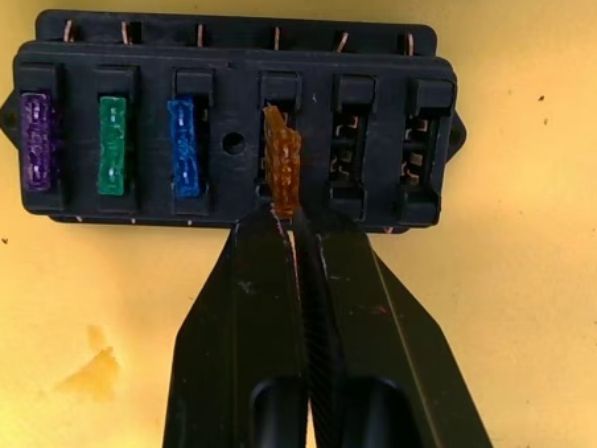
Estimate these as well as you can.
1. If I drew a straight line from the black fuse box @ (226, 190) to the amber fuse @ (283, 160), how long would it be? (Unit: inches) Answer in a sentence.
The distance separating the black fuse box @ (226, 190) and the amber fuse @ (283, 160) is roughly 0.6 inches.
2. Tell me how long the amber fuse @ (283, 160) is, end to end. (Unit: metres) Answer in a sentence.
At its longest, the amber fuse @ (283, 160) measures roughly 0.022 metres.
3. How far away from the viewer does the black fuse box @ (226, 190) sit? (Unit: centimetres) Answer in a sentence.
Along the camera's viewing axis, the black fuse box @ (226, 190) is 11.5 centimetres out.
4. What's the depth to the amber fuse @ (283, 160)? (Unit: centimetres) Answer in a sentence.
The distance from the camera to the amber fuse @ (283, 160) is 10.6 centimetres.
